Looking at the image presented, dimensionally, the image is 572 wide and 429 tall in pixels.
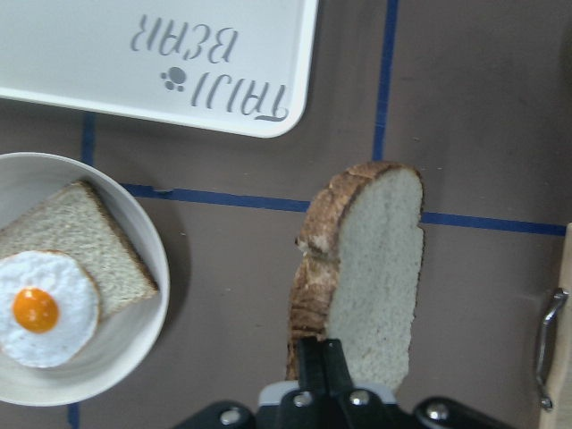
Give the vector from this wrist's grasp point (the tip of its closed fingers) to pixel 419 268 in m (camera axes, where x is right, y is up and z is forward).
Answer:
(0.052, 0.032, 0.040)

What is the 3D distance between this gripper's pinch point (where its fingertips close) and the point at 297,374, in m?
0.021

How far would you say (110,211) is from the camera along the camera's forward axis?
33.1 cm

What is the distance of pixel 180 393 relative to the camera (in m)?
0.365

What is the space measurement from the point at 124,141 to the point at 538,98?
0.366 m

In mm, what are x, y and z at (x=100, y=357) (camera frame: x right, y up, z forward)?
(-155, -119, 344)

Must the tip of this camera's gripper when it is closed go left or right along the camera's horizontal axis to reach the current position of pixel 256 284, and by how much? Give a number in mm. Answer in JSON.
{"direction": "left", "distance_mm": 39}

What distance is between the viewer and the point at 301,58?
346 millimetres

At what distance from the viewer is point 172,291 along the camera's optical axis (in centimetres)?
35.7

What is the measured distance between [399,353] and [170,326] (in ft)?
0.743

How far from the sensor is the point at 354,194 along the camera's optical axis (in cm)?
15.5

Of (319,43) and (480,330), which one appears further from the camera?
(480,330)

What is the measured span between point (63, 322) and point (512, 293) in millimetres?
389

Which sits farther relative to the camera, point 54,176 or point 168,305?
point 168,305

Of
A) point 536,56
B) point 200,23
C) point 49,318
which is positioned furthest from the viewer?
point 536,56

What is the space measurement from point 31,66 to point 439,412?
1.211 ft

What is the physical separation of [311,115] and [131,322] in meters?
0.231

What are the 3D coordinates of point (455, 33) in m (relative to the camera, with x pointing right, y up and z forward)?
(0.146, 0.158, 0.362)

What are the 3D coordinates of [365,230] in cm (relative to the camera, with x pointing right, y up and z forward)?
(3.1, -0.6, 16.3)

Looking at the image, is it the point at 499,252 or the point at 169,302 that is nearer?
the point at 169,302

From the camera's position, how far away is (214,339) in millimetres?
364

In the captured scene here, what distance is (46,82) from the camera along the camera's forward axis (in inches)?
13.00

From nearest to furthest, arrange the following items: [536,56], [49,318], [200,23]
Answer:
[49,318] < [200,23] < [536,56]

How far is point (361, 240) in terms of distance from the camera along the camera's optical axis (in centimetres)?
16.2

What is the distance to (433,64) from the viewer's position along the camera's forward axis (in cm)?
36.3

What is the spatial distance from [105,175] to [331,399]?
264 millimetres

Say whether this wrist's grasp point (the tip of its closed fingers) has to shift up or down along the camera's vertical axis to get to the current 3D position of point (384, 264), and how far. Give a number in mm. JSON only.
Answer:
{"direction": "up", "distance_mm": 37}
